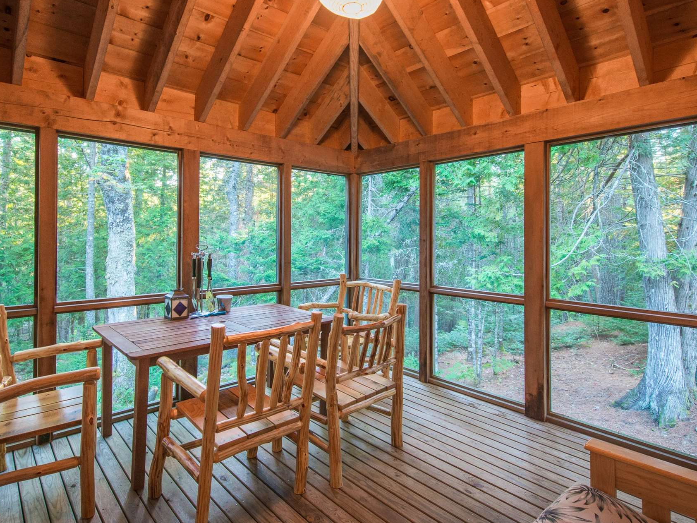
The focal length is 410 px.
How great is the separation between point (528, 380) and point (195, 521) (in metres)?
2.73

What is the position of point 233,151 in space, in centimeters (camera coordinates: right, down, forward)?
(-112, -107, 381)

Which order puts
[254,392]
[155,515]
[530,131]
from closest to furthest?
[155,515] → [254,392] → [530,131]

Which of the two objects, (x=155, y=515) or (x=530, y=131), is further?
(x=530, y=131)

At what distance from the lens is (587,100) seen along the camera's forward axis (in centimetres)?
313

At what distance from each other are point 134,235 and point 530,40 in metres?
3.48

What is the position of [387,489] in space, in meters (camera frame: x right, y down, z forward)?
(0.21, 1.32, 2.52)

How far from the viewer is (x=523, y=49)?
321 cm

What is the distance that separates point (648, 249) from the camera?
3054 mm

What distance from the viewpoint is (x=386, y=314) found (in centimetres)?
342

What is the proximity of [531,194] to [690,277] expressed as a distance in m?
1.16

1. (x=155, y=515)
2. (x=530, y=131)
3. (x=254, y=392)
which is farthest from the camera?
(x=530, y=131)

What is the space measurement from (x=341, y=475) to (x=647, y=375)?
2269 mm

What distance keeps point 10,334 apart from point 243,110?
2.63 metres

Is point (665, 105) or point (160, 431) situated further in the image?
point (665, 105)

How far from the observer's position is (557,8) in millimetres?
2851

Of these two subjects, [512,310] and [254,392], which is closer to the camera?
[254,392]

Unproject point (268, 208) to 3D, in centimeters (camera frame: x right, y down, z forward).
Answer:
(-86, -57, 425)

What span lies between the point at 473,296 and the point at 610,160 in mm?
1571

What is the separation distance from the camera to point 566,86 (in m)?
3.10

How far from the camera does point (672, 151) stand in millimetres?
2947

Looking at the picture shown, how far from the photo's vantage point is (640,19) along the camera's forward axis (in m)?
2.59

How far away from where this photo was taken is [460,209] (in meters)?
4.11
